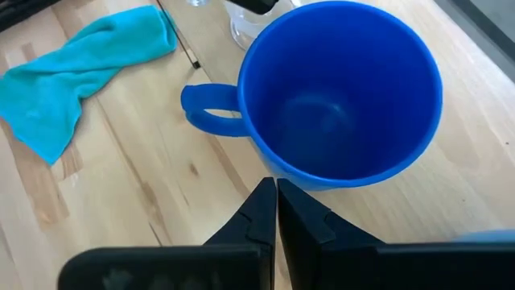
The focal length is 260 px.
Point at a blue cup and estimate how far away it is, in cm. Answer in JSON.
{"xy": [335, 97], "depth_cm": 17.5}
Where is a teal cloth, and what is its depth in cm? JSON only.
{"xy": [129, 37], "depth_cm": 37.2}
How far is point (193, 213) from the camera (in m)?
0.338
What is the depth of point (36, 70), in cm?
37.8
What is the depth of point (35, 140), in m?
0.362
